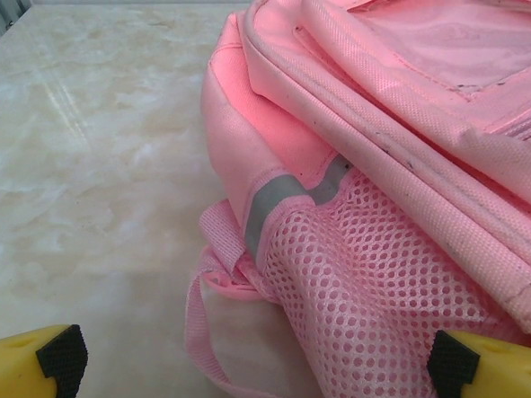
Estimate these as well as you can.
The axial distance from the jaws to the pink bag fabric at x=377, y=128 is 4.8 cm.
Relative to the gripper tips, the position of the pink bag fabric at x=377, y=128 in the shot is higher.
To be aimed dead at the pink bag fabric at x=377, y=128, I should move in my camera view up.
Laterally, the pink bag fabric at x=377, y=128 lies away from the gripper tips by 3.9 cm to the right.
